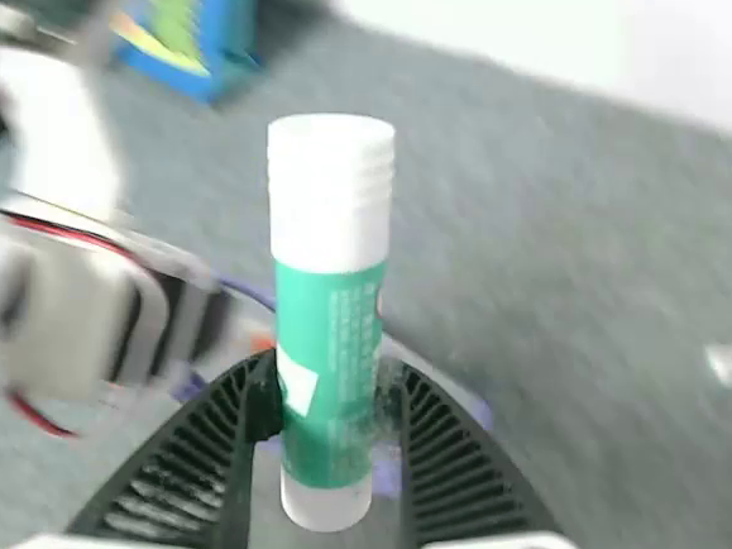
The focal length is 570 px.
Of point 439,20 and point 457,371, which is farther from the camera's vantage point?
point 439,20

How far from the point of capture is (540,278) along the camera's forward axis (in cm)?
40.3

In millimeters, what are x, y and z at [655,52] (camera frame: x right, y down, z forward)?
(214, -164, 424)

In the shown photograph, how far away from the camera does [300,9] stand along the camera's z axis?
62.7 centimetres

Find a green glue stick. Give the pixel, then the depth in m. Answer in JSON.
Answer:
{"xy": [328, 318], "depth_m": 0.109}

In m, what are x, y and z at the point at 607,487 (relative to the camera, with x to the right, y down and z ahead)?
(0.137, 0.121, 0.325)

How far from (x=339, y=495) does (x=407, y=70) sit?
19.11 inches

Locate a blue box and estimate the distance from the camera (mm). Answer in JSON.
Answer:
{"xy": [194, 27], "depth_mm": 533}

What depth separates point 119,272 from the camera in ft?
0.531

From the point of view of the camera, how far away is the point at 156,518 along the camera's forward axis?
3.07 inches

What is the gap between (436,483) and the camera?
91 mm

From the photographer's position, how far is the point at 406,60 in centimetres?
55.5

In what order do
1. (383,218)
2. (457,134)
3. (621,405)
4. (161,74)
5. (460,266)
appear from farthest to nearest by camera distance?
(161,74) > (457,134) > (460,266) > (621,405) > (383,218)

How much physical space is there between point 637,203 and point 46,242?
0.394 m

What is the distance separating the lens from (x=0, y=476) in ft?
1.309

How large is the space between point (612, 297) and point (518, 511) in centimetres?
33.5

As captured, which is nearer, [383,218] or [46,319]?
[383,218]

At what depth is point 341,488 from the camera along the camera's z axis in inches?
5.09

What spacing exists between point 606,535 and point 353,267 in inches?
11.20
